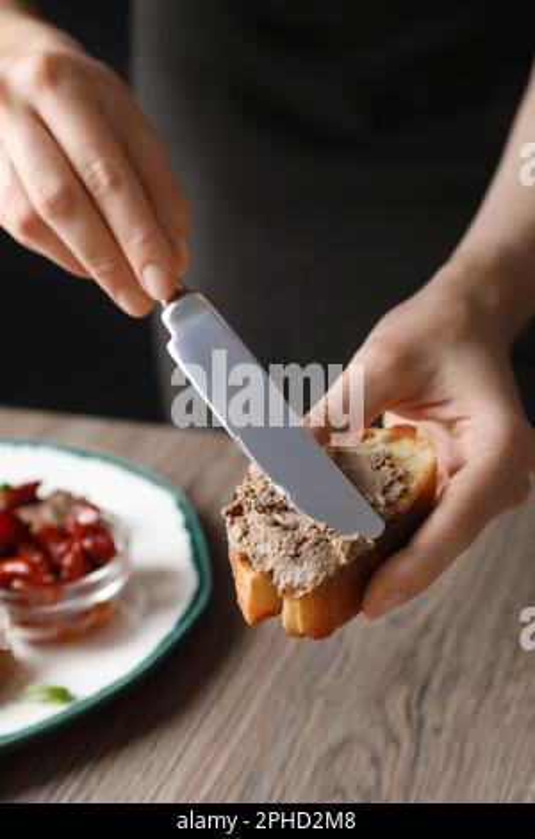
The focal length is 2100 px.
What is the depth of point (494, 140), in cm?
115.7
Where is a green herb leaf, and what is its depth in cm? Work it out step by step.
Pixel: (47, 695)
Edge pixels: (22, 691), (74, 697)
Apparent span = sqrt((74 - 22)**2 + (697 - 691)**2) = 52 px
Actual span ~ 2.2 cm
Depth = focal length * actual span / apparent span = 2100 * 2.2 / 52 = 88.8 cm
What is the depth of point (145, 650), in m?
0.918
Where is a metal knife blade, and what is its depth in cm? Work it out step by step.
Pixel: (264, 438)
Edge pixels: (168, 304), (368, 538)
Apparent span = sqrt((368 - 168)**2 + (538 - 304)**2) = 308 px
Actual span ~ 10.8 cm
Depth = focal length * actual span / apparent span = 2100 * 10.8 / 308 = 73.6 cm
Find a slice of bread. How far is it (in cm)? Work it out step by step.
Pixel: (352, 568)
Edge pixels: (243, 614), (430, 448)
Apparent span = sqrt((430 - 243)**2 + (614 - 448)**2) = 250 px
Actual span ~ 9.0 cm
Depth = focal length * actual span / apparent span = 2100 * 9.0 / 250 = 75.6 cm
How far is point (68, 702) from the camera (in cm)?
88.0
